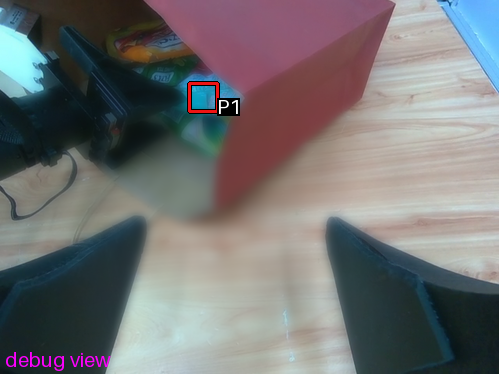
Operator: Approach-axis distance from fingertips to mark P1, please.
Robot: 19.6 cm
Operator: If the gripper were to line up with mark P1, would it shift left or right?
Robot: Left
